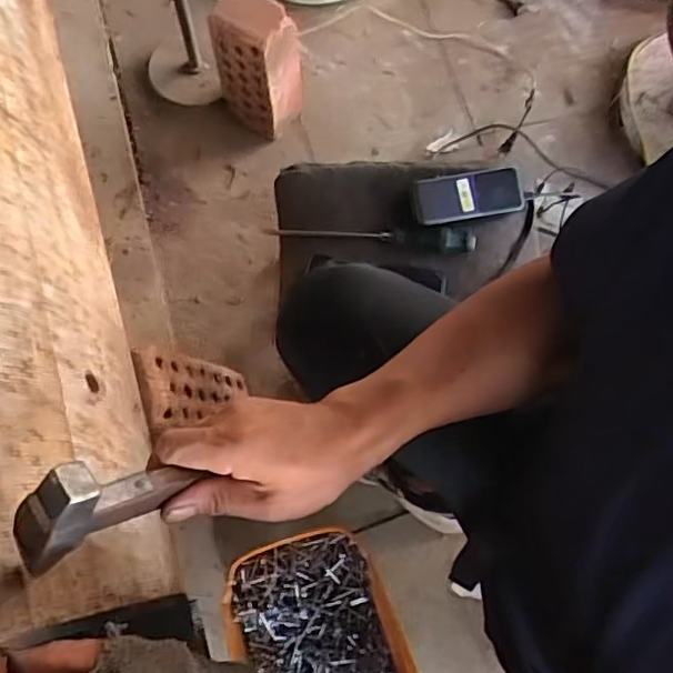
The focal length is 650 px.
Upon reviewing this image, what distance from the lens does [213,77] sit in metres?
1.12

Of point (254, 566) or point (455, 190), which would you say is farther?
point (455, 190)

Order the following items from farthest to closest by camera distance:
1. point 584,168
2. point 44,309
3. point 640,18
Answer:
point 640,18 > point 584,168 > point 44,309

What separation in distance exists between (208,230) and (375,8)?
1.798 feet

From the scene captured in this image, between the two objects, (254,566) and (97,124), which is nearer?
(254,566)

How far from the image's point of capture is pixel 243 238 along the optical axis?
1073 millimetres

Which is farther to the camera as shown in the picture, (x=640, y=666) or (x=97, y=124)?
(x=97, y=124)

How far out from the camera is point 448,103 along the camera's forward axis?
114.2 centimetres

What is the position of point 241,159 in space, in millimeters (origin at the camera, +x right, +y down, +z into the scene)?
(-166, -310, 1128)

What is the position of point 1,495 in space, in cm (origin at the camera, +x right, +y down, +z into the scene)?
(-19.1, 9.1, 36.8)

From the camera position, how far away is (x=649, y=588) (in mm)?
301

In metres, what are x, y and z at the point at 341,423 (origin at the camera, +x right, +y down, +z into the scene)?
(0.003, 0.057, 0.423)

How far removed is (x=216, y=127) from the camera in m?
1.14

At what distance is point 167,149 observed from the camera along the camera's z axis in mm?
1122

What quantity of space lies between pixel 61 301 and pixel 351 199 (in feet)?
1.36

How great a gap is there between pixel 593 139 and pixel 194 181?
2.297 feet

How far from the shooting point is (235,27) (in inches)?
36.44

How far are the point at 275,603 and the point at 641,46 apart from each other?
1170 mm

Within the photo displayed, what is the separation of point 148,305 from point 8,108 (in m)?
0.52

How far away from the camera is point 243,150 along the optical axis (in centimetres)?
113.1

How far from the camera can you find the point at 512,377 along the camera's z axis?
1.484 feet

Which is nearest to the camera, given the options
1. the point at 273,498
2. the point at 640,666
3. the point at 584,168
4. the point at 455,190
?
the point at 640,666

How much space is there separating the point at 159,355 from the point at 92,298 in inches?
9.59
